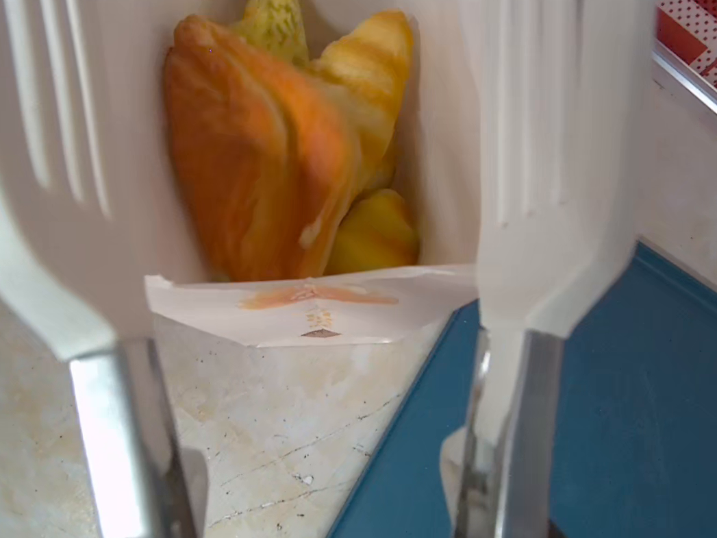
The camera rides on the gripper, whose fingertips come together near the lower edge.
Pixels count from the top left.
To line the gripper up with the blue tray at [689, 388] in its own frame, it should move 28.1 centimetres right and 16.7 centimetres down.
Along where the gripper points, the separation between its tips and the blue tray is 21.2 centimetres.
